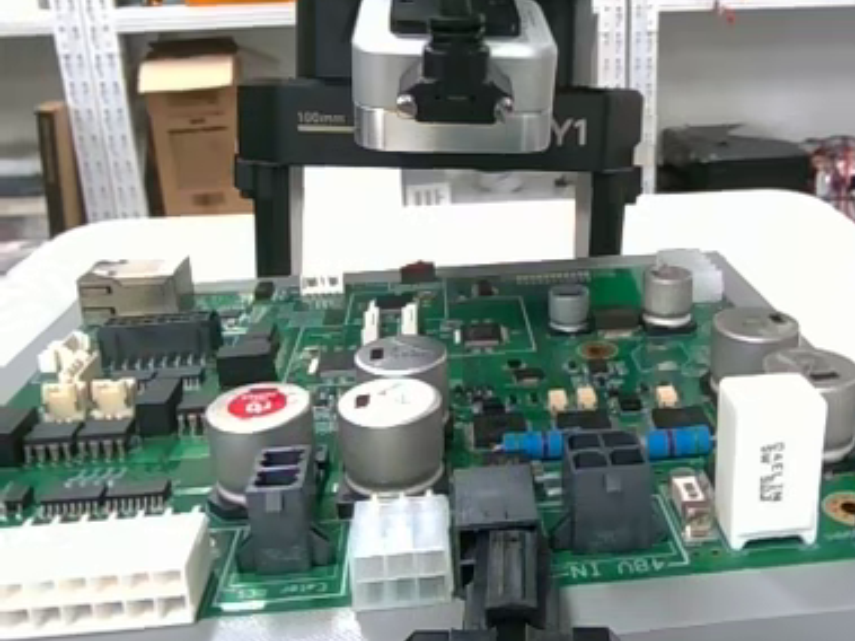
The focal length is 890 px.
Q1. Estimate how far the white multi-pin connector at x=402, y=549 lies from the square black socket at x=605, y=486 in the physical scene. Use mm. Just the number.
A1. 34

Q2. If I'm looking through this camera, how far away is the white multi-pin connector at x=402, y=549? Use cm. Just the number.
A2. 13.4

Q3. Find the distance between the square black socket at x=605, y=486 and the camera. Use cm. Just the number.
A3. 14.4

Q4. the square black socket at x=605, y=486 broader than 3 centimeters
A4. Nope.

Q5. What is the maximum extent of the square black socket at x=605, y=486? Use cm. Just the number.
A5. 2.0

